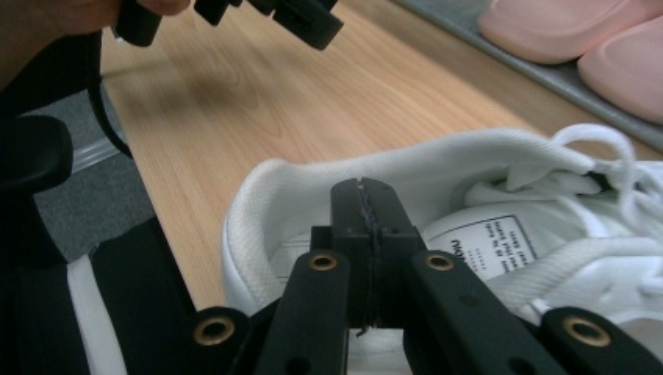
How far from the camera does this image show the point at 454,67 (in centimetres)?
29.2

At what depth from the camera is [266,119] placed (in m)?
0.266

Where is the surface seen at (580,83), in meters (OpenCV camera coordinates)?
(0.194, -0.080, 0.261)

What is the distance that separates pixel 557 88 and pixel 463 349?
0.932 feet

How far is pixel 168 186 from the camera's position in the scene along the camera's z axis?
23.4 cm

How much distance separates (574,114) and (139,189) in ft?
3.295

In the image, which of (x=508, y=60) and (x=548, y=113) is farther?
(x=508, y=60)

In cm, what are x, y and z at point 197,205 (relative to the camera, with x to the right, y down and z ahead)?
(-8.7, 1.2, 22.3)

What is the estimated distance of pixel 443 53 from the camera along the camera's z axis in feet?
0.999

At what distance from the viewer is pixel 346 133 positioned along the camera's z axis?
9.97 inches

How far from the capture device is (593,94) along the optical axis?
25.4 cm

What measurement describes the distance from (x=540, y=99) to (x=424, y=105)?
0.297ft

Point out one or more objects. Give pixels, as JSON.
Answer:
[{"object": "sneaker", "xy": [299, 175]}]

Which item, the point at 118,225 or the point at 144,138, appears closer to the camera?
the point at 144,138

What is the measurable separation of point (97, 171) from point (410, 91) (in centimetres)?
104.7

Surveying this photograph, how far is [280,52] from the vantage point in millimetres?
318

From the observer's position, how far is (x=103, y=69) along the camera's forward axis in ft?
1.041

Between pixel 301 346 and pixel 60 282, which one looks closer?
pixel 301 346
